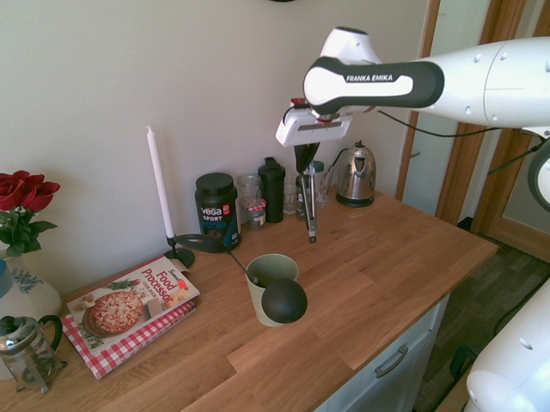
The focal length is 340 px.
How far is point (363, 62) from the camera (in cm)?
64.2
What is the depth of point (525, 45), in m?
0.407
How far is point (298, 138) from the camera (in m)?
0.778
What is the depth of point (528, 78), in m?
0.390
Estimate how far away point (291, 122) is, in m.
0.735
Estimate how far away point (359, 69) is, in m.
0.537
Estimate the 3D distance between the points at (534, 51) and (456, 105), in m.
0.098
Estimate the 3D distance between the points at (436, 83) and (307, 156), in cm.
41.7
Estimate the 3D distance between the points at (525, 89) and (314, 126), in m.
0.440
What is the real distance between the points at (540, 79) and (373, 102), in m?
0.207
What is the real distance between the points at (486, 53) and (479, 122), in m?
0.089
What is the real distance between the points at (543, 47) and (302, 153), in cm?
51.6
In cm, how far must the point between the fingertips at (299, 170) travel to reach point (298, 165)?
2.2
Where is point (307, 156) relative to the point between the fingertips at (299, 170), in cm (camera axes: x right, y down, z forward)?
1.6, -3.0, -4.2
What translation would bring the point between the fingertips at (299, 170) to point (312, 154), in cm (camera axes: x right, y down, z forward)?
3.0, -3.5, -3.6
